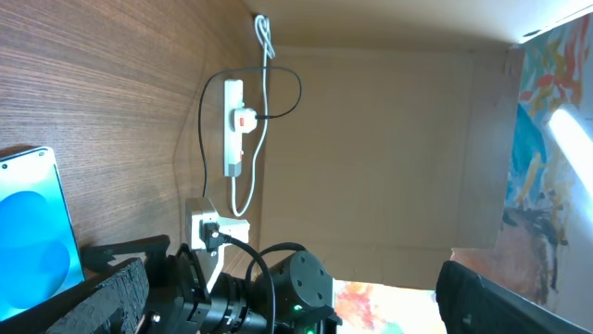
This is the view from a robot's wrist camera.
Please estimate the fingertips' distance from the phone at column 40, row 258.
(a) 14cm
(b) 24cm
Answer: b
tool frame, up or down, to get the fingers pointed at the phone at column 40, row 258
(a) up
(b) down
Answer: b
